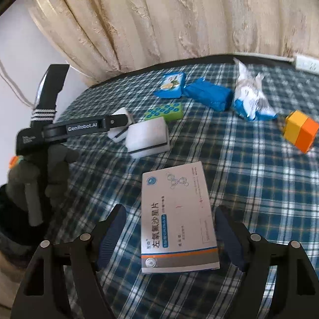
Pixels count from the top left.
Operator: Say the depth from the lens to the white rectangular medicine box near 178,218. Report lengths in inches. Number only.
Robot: 4.5
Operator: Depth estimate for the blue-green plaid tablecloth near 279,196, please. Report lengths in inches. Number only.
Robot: 4.3
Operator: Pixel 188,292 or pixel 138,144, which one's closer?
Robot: pixel 188,292
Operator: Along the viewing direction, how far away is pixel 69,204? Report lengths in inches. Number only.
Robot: 8.2
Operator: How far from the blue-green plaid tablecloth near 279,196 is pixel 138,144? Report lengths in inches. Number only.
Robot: 6.7
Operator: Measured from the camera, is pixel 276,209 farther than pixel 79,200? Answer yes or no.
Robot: No
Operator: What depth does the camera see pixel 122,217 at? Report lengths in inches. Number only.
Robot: 4.1
